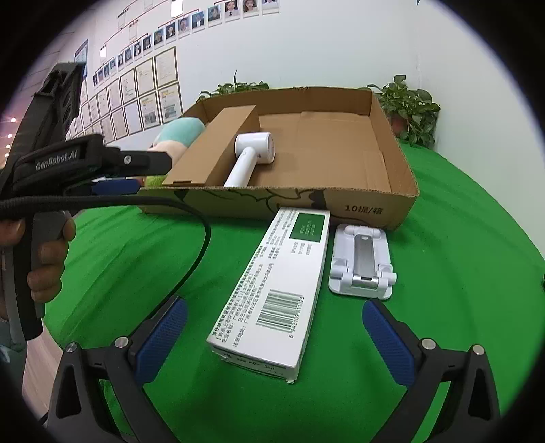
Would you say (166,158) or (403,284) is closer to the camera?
(166,158)

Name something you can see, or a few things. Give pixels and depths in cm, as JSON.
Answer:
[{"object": "long brown carton", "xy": [218, 147], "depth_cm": 28.5}, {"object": "green label", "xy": [308, 228], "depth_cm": 19.3}, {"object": "white hair dryer", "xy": [252, 153], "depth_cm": 29.3}, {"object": "shallow cardboard tray", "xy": [375, 201], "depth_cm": 18.5}, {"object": "white phone stand", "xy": [361, 266], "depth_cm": 16.9}]

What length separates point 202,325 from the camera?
0.157 metres

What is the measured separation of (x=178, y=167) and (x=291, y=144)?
0.198 meters

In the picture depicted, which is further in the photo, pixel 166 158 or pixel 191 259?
pixel 191 259

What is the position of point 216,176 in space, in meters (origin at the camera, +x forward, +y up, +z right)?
(0.261, 0.077, -0.076)

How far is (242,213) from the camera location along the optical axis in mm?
247

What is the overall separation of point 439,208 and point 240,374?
375 millimetres

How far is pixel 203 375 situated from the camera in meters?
0.123

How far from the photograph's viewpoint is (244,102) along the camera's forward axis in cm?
43.0

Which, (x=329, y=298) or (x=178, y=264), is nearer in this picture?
(x=329, y=298)

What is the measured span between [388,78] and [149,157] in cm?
128.6

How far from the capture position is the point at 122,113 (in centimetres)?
126.9

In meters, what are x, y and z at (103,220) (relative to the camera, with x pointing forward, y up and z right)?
(0.330, 0.030, -0.357)

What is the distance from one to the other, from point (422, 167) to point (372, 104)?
0.240 metres

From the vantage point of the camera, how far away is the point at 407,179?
0.198m

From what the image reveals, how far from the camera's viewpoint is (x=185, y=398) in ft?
0.347

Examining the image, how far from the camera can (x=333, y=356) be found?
0.131m
